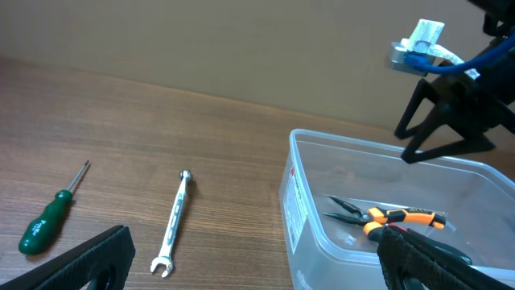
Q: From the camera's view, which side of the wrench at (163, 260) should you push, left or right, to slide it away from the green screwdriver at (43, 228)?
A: left
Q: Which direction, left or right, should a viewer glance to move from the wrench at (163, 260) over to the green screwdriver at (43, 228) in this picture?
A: left
